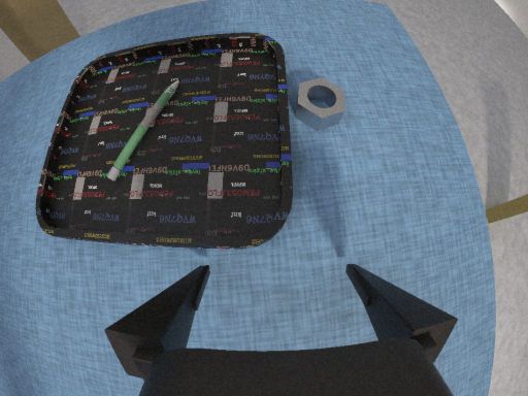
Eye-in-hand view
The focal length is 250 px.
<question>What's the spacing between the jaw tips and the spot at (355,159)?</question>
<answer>9.0 centimeters</answer>
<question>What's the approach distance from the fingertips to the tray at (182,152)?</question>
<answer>4.2 centimeters</answer>
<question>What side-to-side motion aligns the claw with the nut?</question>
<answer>Right: 3.6 centimeters</answer>
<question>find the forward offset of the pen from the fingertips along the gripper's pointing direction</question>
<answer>4.5 centimeters</answer>
